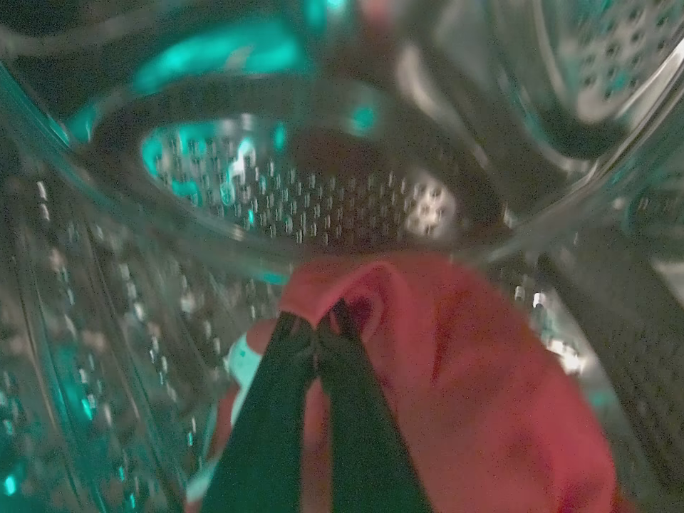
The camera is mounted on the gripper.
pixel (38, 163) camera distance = 239 millimeters
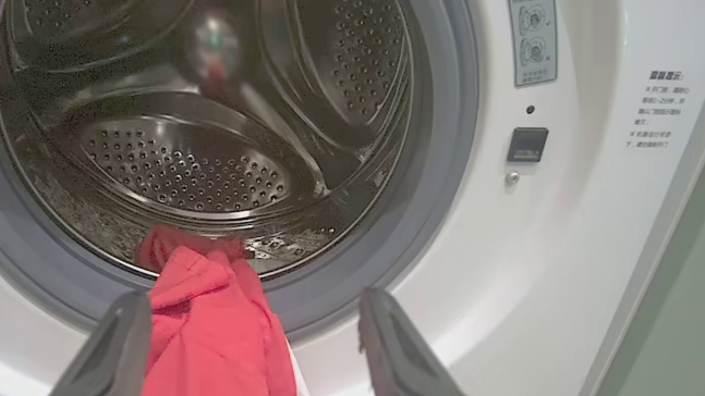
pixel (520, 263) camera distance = 401 millimeters
